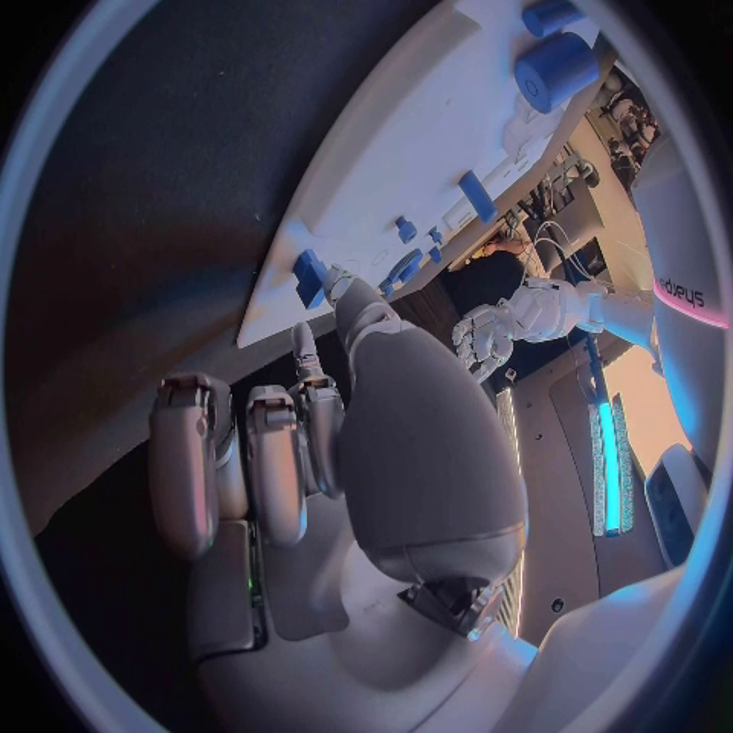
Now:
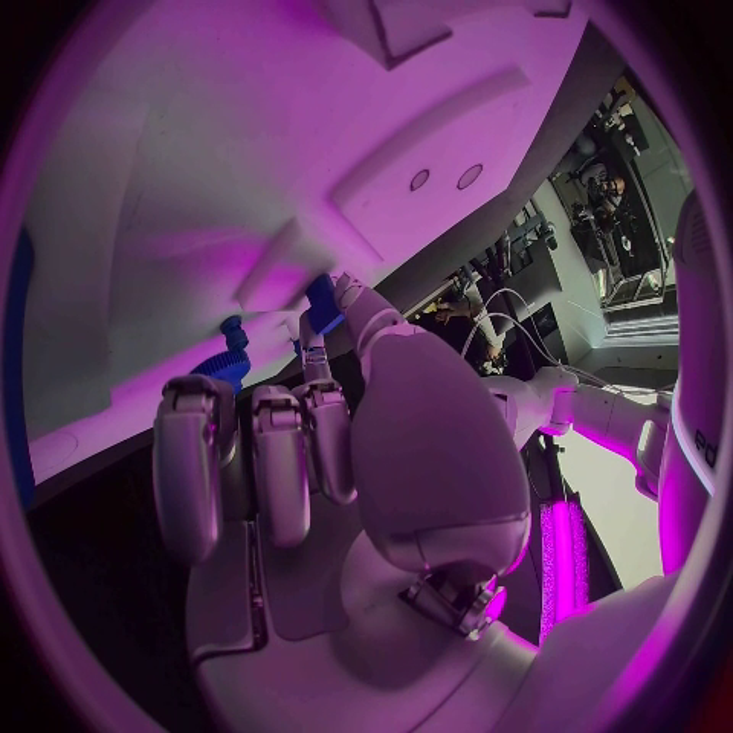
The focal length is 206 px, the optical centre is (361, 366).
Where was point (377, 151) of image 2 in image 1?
[497, 167]
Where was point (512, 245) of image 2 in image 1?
[553, 184]
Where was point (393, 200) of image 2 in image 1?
[497, 182]
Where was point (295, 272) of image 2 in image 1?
[464, 208]
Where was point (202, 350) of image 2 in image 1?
[416, 243]
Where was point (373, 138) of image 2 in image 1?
[497, 164]
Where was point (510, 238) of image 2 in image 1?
[551, 178]
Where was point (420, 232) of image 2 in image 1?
[499, 191]
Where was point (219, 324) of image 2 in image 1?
[430, 229]
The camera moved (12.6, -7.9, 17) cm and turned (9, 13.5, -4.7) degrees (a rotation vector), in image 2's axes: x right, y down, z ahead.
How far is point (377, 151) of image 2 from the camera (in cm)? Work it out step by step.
Same point in image 1: (497, 167)
Lens distortion: too large to triangulate
Estimated depth ≈ 6.9 cm
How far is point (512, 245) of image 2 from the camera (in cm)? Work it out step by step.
Same point in image 1: (553, 184)
Lens distortion: too large to triangulate
Estimated depth ≈ 102.5 cm
